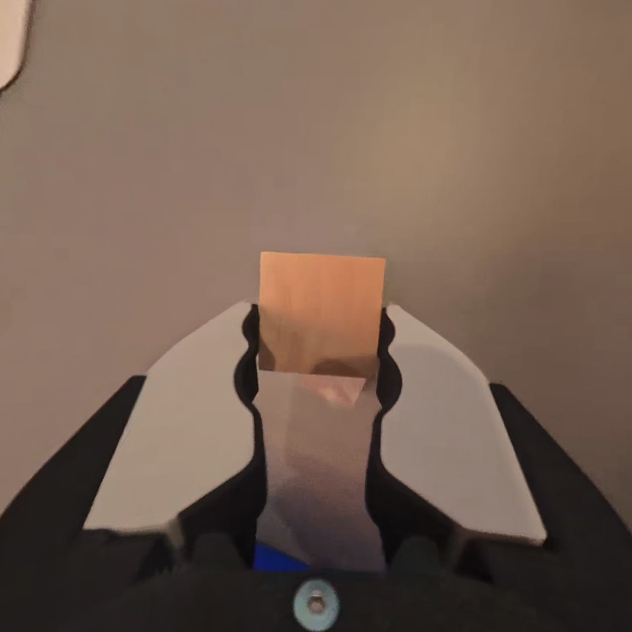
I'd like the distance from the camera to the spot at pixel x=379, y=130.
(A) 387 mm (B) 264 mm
B
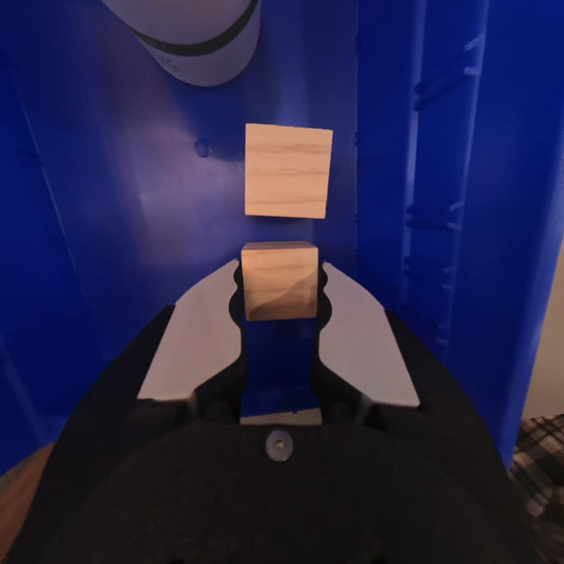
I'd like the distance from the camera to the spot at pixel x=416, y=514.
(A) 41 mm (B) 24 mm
A
